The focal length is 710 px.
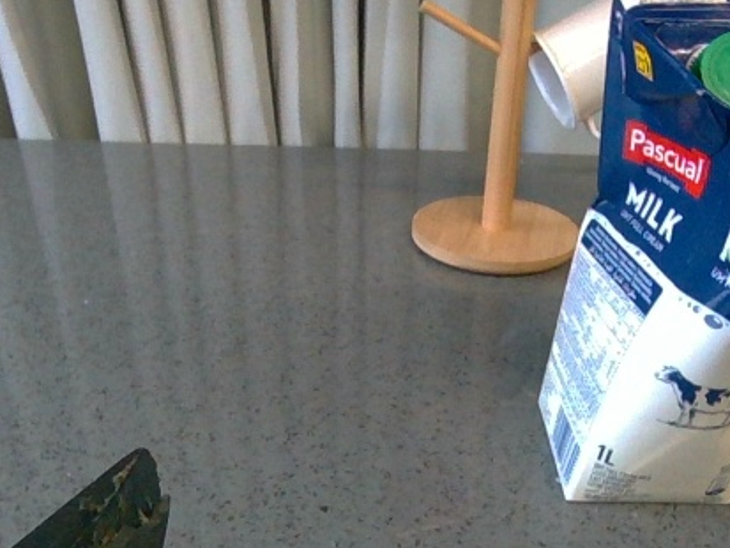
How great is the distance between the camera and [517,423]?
1.138ft

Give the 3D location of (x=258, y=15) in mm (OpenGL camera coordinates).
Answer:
(-102, 250, -697)

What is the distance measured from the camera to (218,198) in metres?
0.617

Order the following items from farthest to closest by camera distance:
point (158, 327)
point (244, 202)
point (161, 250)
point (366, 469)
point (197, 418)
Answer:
1. point (244, 202)
2. point (161, 250)
3. point (158, 327)
4. point (197, 418)
5. point (366, 469)

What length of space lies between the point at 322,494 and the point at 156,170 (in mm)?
460

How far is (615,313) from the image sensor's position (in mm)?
277

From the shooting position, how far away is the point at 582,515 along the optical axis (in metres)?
0.292

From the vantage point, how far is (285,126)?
0.754m

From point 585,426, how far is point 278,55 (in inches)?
21.25

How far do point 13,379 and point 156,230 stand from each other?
20.2 cm

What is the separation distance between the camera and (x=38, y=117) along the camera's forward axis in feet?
2.467

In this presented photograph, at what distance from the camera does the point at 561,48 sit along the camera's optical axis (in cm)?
45.4

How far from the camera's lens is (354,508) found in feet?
0.961

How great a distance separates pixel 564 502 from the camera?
0.978ft

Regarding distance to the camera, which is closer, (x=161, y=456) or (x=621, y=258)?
(x=621, y=258)

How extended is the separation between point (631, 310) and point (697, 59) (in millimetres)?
92

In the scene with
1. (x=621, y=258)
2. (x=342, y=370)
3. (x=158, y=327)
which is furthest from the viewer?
(x=158, y=327)

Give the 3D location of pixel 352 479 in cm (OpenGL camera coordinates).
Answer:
(-0.5, -9.1, -30.8)

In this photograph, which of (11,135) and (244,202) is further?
(11,135)

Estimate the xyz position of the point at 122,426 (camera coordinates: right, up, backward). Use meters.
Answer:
(-0.117, -0.074, -0.338)

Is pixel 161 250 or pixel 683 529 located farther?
pixel 161 250

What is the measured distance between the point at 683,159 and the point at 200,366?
0.262 metres

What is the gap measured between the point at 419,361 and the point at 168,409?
0.450 ft
